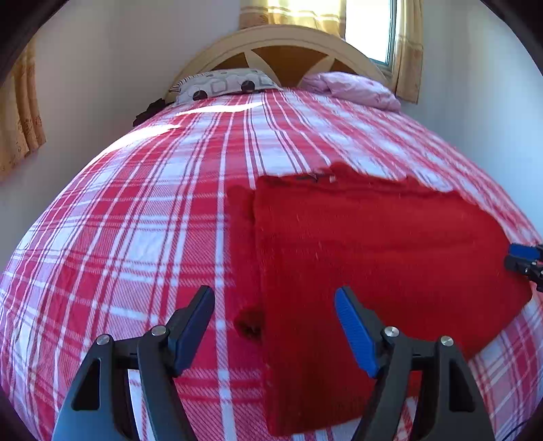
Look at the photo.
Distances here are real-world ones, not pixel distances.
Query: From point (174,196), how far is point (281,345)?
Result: The actual distance between point (174,196) and point (281,345) is close to 8.9 in.
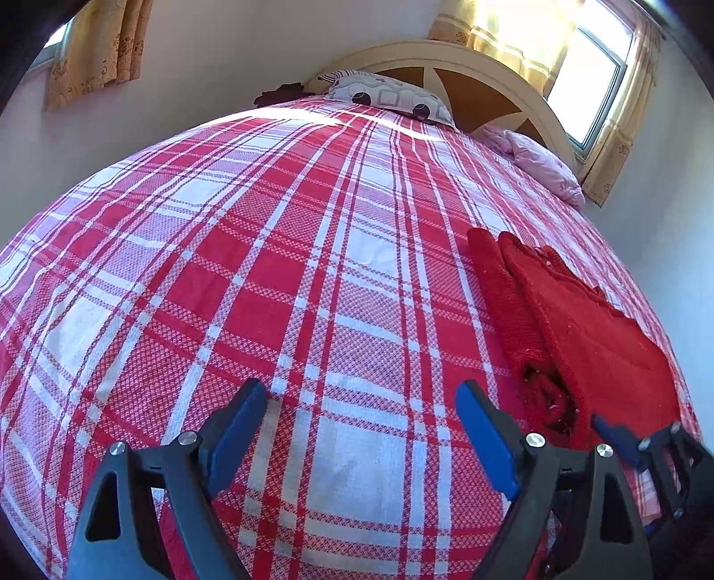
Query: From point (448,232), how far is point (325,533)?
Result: The actual distance between point (448,232) and point (325,533) is close to 10.9 in.
